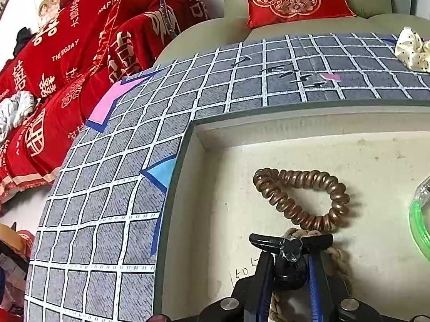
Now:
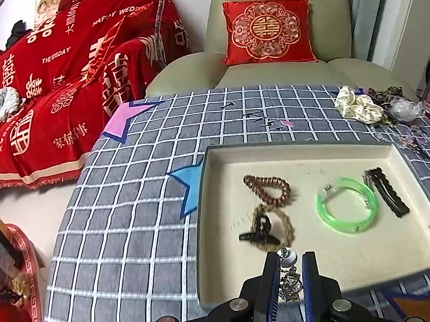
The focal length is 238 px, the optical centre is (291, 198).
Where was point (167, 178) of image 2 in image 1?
[140, 179]
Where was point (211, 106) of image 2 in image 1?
[218, 66]
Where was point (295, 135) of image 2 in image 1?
[345, 94]
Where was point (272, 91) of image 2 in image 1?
[304, 39]
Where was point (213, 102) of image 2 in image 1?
[222, 60]
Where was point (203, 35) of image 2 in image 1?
[222, 3]
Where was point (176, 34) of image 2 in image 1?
[192, 6]
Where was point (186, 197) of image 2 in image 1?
hidden
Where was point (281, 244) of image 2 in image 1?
hidden
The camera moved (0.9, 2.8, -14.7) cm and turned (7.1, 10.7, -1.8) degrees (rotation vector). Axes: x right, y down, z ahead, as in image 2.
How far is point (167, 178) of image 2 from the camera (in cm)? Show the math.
Same point in image 1: (140, 179)
Lens distortion: too large to triangulate
Depth: about 30.2 cm
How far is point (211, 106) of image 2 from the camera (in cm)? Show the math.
Same point in image 1: (218, 66)
Lens distortion: too large to triangulate
Depth: about 43.5 cm
